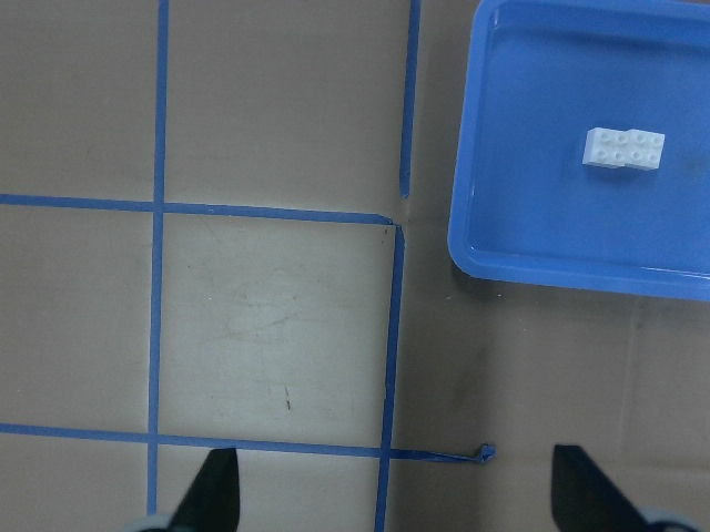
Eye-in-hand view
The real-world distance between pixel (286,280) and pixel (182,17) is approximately 260 mm.
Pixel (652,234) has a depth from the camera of 500 mm.
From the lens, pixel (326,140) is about 489 mm away.
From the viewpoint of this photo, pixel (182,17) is 472 mm away.
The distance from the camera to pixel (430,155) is 490 mm.
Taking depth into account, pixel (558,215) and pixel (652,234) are 93 mm apart.
